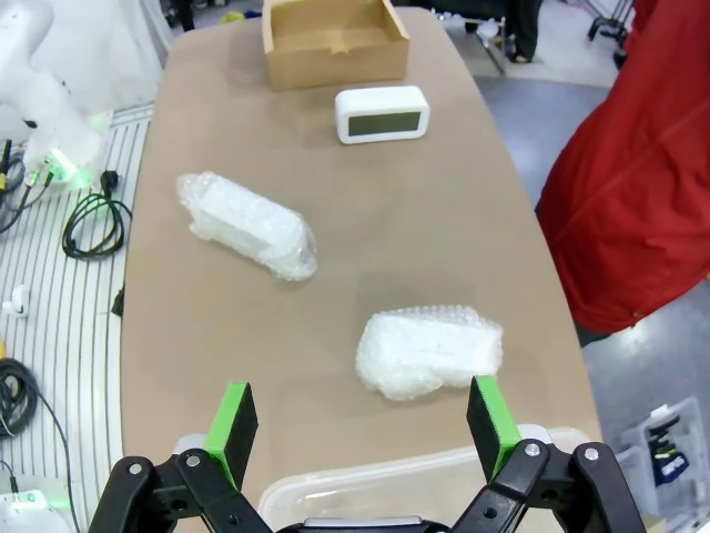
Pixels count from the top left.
Pixel (453, 191) vs pixel (467, 439), which is nearer the lens?
Answer:
Pixel (467, 439) is nearer.
Pixel (285, 218) vs pixel (239, 180), which is nearer the lens?
Answer:
Pixel (285, 218) is nearer.
Pixel (298, 143) vs pixel (691, 403), which is nearer the lens?
Answer:
Pixel (298, 143) is nearer.
please estimate depth for pixel (446, 122)
In millimeters, please.
Answer:
Approximately 632mm.
Estimate the real-world distance between pixel (239, 180) and pixel (298, 143). In millimeters, please.
Answer:
Best guess: 110mm.
